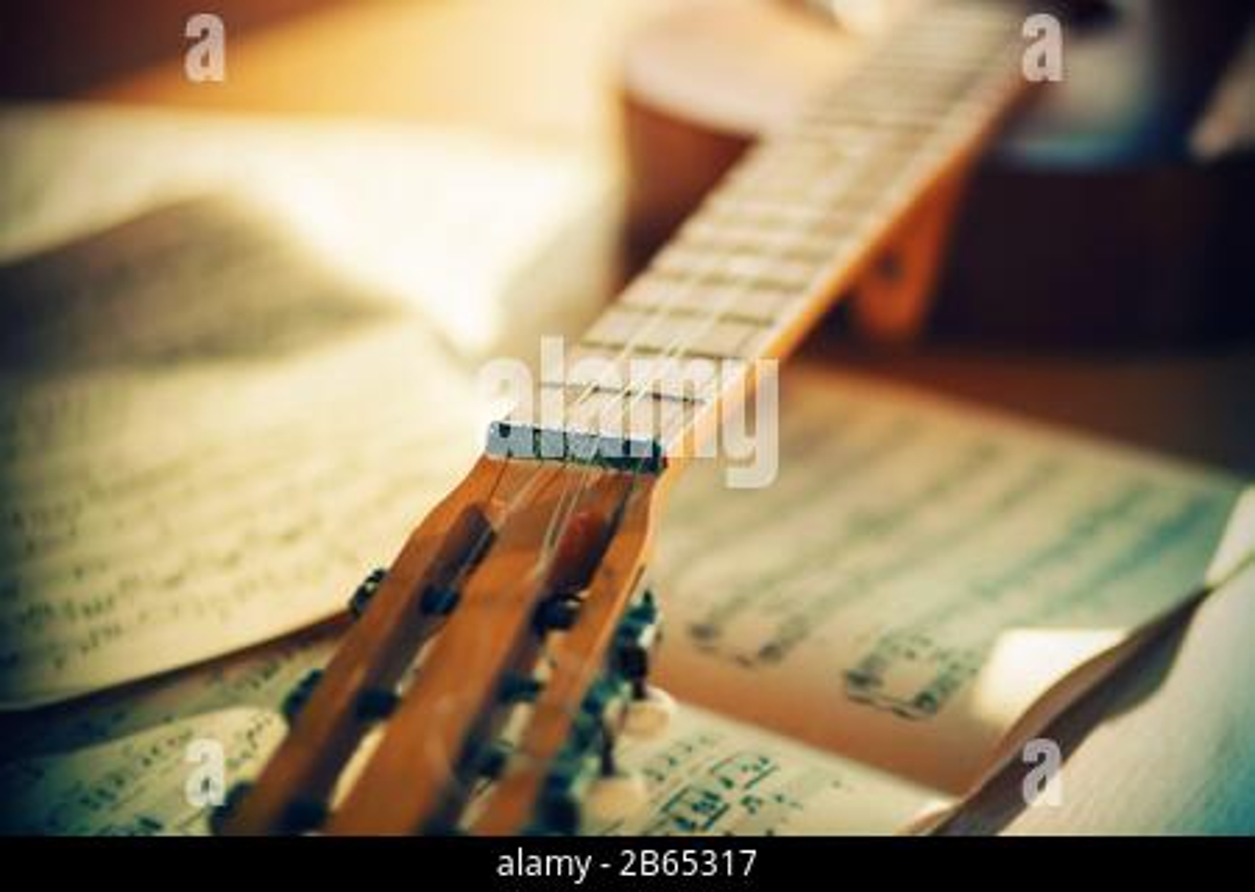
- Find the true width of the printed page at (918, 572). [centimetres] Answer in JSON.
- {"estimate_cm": 19.9}
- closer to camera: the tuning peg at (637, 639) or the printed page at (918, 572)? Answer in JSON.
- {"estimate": "tuning peg"}
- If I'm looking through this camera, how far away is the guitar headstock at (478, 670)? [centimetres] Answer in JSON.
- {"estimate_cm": 57.6}
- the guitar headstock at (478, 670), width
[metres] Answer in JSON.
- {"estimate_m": 0.085}
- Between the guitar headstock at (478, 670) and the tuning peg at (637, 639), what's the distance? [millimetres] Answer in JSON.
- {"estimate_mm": 43}
